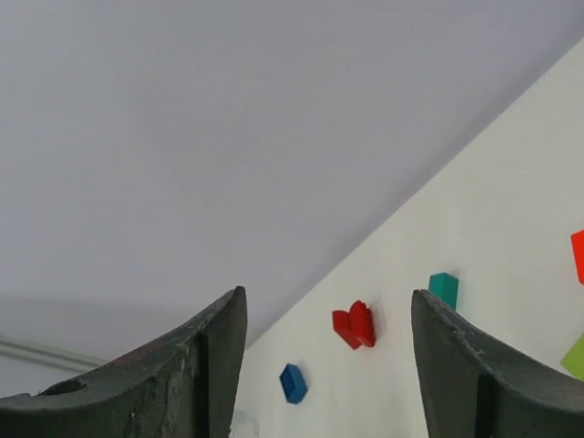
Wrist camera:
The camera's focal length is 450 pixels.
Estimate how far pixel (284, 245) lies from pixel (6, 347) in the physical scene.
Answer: Close to 64.3 cm.
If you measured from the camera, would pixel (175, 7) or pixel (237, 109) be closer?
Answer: Looks like pixel (175, 7).
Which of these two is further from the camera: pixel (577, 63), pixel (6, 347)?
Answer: Pixel (6, 347).
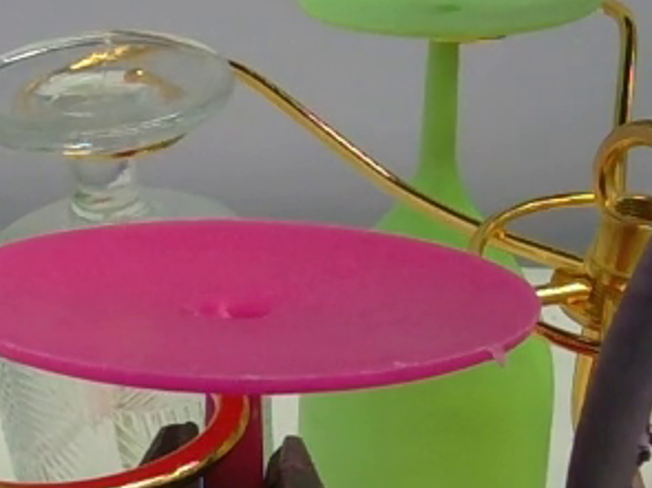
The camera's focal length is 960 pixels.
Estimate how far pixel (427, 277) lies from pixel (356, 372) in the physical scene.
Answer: Close to 3.3 cm.
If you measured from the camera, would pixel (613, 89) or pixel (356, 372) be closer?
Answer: Looks like pixel (356, 372).
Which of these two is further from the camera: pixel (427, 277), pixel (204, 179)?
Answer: Pixel (204, 179).
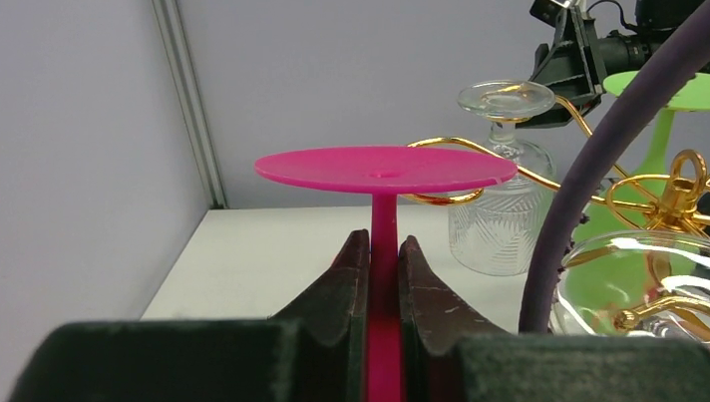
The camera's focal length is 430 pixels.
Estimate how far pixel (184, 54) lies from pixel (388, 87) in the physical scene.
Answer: Close to 33.8 cm.
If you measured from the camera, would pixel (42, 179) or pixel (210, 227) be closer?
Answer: Looks like pixel (42, 179).
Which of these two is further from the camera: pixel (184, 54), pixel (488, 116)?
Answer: Pixel (184, 54).
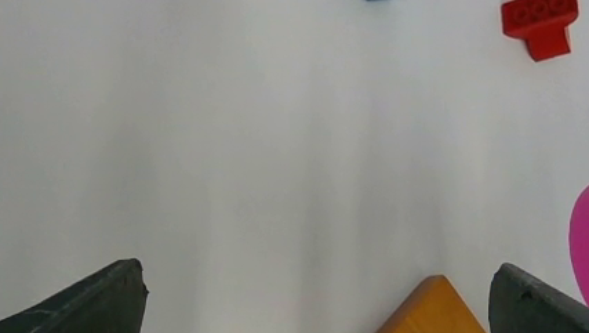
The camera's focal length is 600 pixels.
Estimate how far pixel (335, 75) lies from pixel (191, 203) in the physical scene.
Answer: Close to 15.0 cm.
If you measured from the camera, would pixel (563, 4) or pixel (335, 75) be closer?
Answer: Looks like pixel (335, 75).
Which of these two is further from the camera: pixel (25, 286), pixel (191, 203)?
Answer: Pixel (191, 203).
